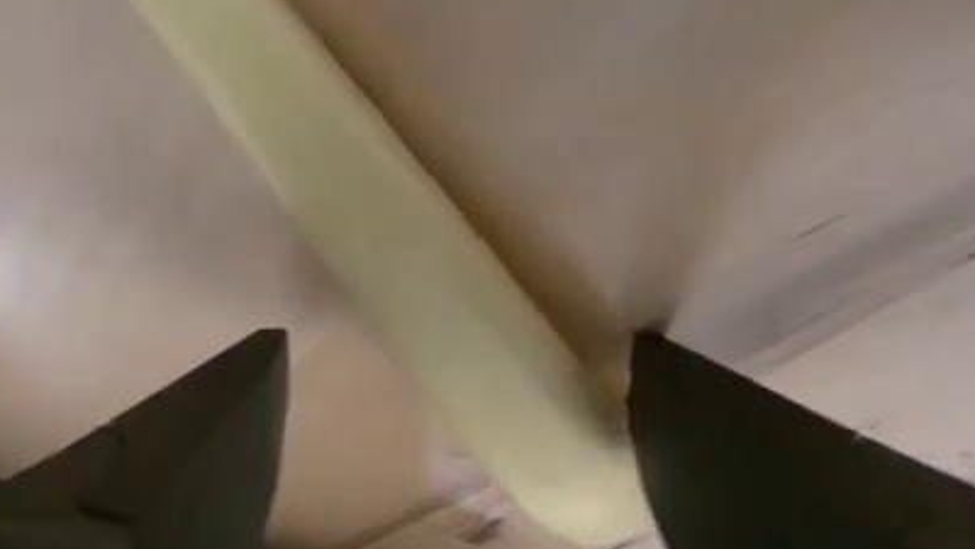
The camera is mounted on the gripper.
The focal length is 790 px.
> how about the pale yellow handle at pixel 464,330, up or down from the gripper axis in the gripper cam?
up
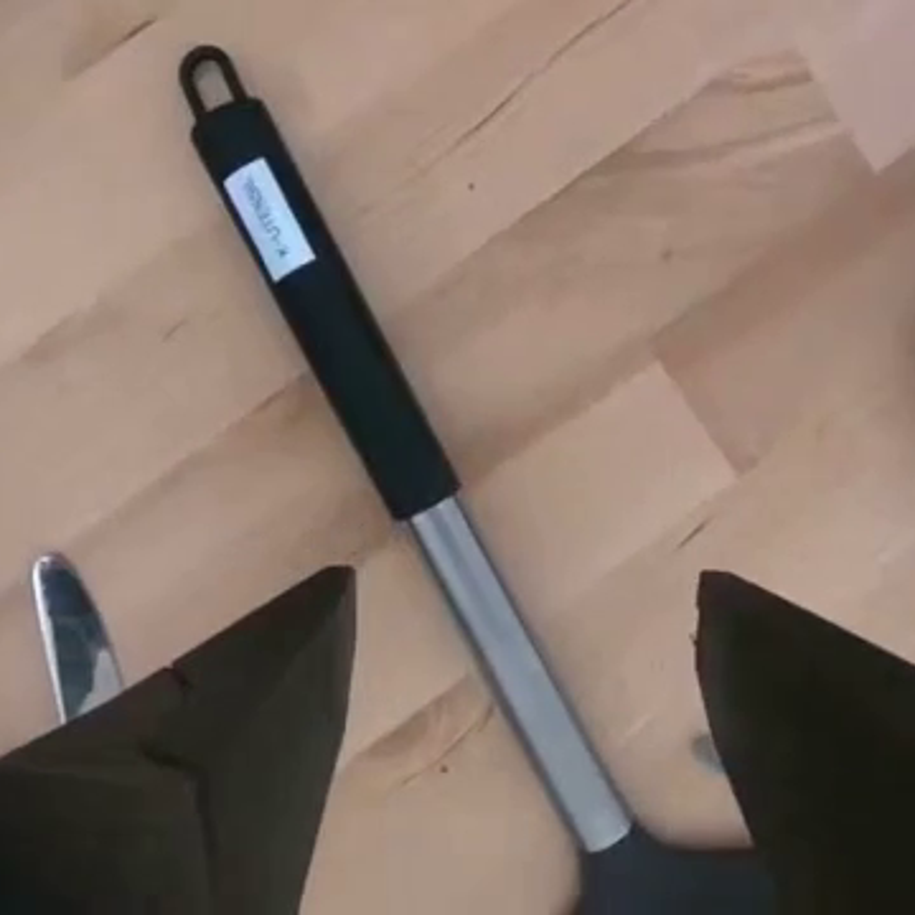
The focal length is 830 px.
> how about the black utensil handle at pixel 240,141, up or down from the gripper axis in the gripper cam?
up
